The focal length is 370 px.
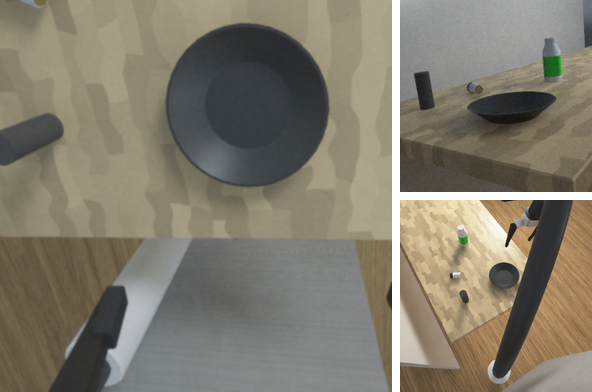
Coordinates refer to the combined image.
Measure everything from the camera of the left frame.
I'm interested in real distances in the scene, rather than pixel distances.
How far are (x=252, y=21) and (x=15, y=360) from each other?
8.312 feet

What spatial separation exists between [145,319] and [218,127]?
38.1 centimetres

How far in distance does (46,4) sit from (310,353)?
27.04 inches

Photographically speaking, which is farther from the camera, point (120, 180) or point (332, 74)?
point (120, 180)

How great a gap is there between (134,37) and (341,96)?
0.202 metres

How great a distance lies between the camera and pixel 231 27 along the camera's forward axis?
305 mm

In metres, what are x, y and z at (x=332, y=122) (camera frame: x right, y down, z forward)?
(0.129, -0.070, 0.340)

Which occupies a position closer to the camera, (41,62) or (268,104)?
(268,104)

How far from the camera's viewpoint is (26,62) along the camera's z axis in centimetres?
39.6

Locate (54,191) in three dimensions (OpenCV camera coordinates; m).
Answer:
(-0.168, -0.006, 0.461)

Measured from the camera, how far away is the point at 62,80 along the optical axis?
394 millimetres

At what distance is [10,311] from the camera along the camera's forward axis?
6.962ft

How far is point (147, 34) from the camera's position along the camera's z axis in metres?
0.350

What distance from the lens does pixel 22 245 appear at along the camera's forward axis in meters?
1.880

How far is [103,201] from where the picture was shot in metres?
0.449

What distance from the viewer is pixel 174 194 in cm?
41.9
